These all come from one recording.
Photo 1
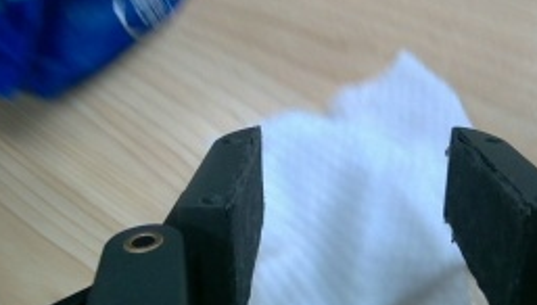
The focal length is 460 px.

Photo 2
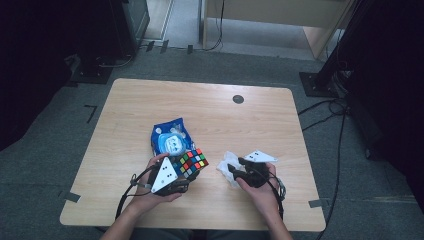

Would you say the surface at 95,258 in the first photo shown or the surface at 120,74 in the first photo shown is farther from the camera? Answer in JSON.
{"value": "surface at 120,74 in the first photo shown"}
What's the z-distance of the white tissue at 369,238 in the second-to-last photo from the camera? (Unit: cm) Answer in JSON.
{"value_cm": 13.1}
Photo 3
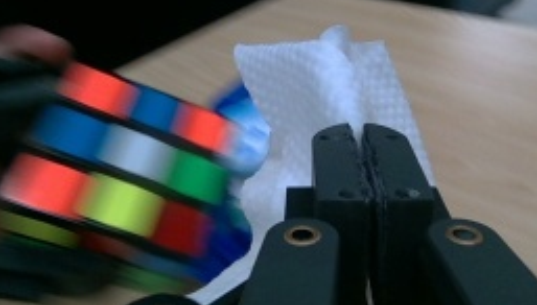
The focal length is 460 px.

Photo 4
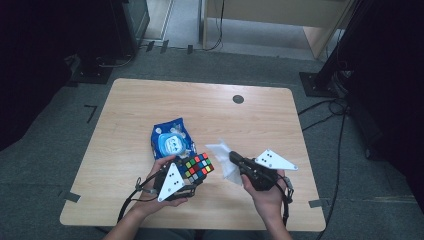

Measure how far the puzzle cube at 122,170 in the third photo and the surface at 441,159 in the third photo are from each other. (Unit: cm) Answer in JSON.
{"value_cm": 25.8}
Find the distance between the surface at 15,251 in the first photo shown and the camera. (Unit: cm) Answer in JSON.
{"value_cm": 15.9}
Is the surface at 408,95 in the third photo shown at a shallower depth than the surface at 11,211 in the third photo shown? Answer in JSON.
{"value": false}
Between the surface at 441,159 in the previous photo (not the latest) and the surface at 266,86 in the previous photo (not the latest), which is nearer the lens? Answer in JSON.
{"value": "surface at 266,86 in the previous photo (not the latest)"}
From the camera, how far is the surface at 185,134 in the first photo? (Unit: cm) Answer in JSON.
{"value_cm": 16.9}
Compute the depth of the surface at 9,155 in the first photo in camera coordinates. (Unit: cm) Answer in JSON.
{"value_cm": 18.1}
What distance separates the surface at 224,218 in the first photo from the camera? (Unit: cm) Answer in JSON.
{"value_cm": 7.1}
